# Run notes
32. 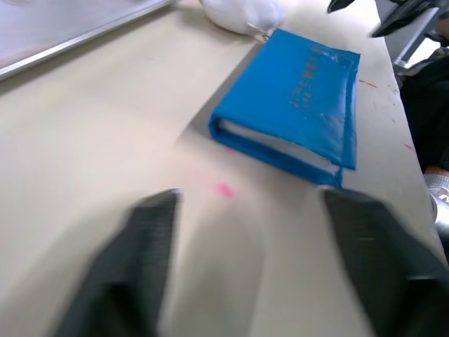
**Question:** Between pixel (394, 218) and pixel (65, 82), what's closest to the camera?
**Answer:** Pixel (394, 218).

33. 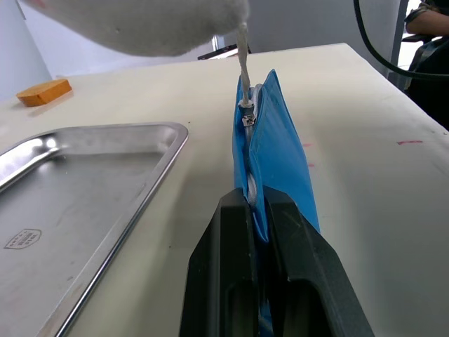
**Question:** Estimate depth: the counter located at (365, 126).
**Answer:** Somewhere near 26.6 cm.

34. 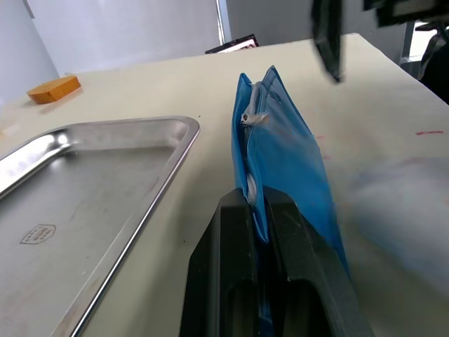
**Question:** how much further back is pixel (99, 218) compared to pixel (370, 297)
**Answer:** 9.2 cm, approximately.

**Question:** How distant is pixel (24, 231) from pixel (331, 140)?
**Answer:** 26.8 cm

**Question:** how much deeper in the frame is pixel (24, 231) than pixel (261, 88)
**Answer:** Looks like 8.7 cm.

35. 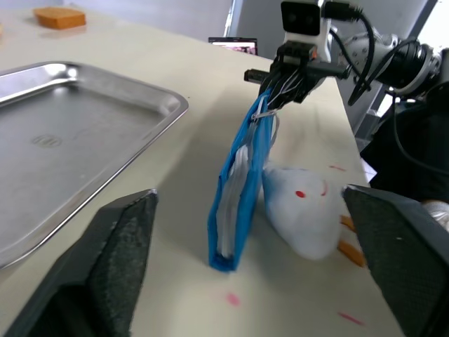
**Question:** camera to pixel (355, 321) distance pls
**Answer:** Roughly 17.3 cm from the viewpoint.

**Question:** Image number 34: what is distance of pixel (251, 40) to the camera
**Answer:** It's 103.0 cm away.

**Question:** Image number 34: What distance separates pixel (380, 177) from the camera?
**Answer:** About 18.5 cm from the camera.

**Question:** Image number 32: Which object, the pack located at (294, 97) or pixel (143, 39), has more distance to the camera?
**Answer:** Pixel (143, 39) is the more distant one.

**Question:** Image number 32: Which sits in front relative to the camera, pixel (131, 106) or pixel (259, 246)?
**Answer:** Pixel (259, 246) is nearer the lens.

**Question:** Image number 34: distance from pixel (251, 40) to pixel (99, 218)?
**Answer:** Straight line: 98.9 cm.

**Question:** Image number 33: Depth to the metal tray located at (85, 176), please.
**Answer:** Looks like 28.0 cm.

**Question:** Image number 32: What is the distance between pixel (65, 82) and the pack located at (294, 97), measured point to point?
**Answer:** Roughly 14.1 cm.

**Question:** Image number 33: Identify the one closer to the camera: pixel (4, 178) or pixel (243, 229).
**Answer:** Pixel (243, 229) is closest.

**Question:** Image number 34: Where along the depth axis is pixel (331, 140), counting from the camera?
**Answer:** Its depth is about 24.0 cm.

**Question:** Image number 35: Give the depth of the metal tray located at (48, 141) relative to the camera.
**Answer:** Approximately 27.4 cm.

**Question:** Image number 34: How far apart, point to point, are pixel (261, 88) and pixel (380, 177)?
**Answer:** roughly 11.1 cm

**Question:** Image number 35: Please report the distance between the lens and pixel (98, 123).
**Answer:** 31.7 cm, roughly.

